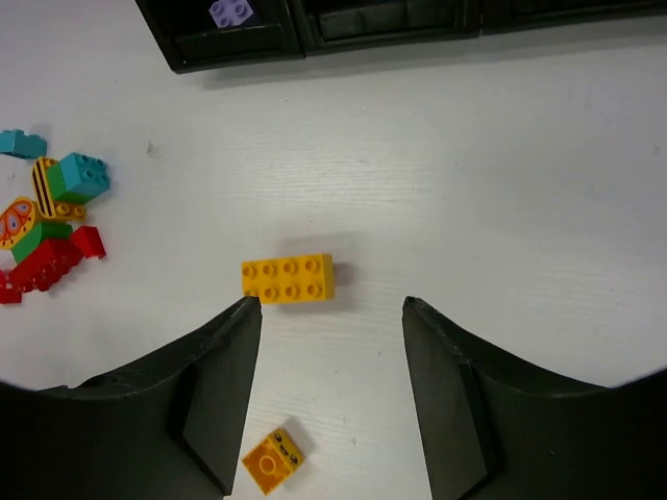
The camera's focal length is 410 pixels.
- pixel (388, 309) camera distance: 294 mm
- measured distance pixel (437, 152) to pixel (367, 74): 83 mm
- pixel (331, 341) depth: 307 mm
- pixel (437, 152) range from camera: 288 mm
